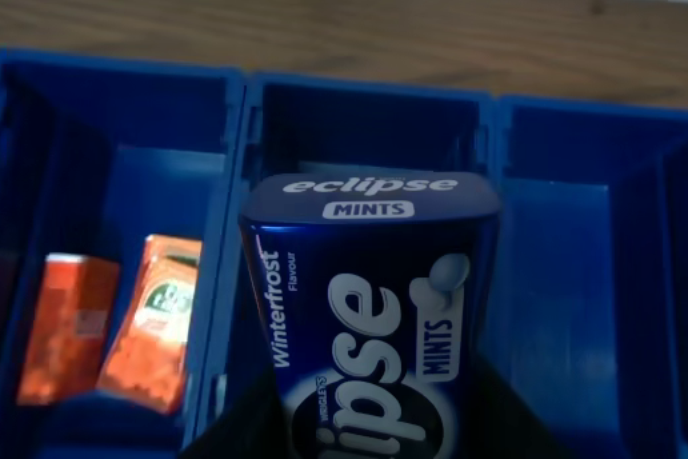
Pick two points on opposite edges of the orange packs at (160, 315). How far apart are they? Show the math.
Physical size ≈ 7.8 cm
Edges: (137, 401), (181, 237)
Apparent size = sqrt((181 - 137)^2 + (401 - 237)^2) = 170 px
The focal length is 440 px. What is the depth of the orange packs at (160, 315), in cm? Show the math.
Distance = focal length * physical size / apparent size = 440 * 7.8 / 170 = 20.2 cm
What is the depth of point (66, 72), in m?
0.18
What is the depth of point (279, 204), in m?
0.07
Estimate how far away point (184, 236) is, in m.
0.24
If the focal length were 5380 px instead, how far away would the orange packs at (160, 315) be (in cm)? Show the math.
Distance = focal length * physical size / apparent size = 5380 * 7.8 / 170 = 246.8 cm
